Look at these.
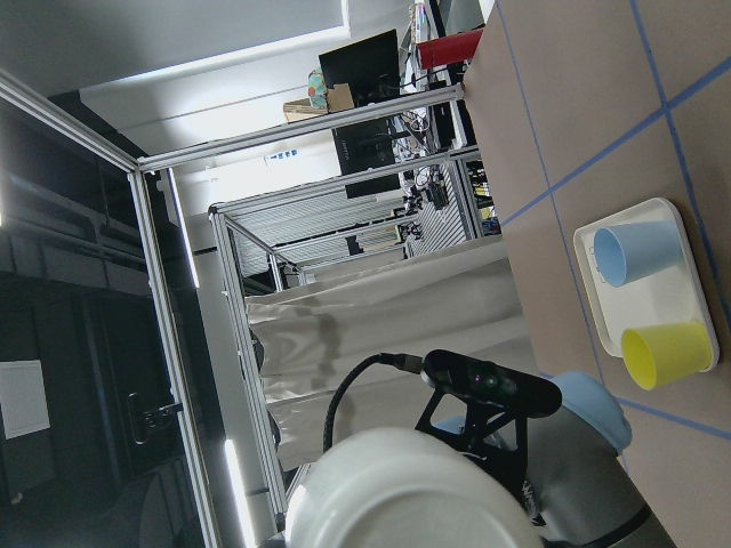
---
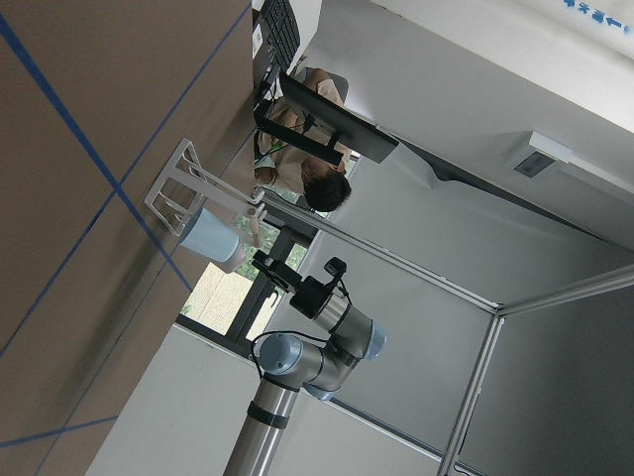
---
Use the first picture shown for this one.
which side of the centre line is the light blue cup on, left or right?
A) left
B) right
B) right
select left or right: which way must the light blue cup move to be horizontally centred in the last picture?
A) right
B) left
A) right
